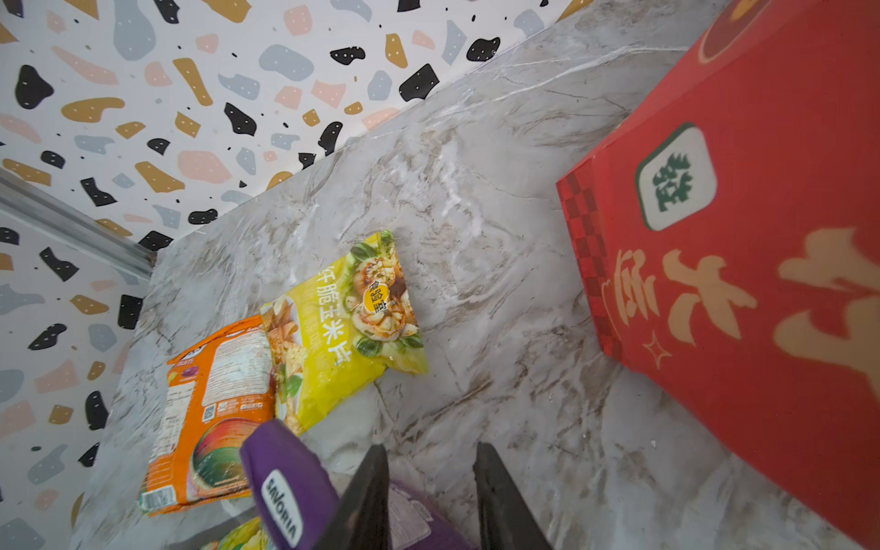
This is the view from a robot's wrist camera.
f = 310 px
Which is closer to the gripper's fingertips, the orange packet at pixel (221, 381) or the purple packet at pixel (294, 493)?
The purple packet.
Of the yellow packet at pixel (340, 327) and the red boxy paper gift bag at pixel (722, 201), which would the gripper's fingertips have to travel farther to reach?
The yellow packet.
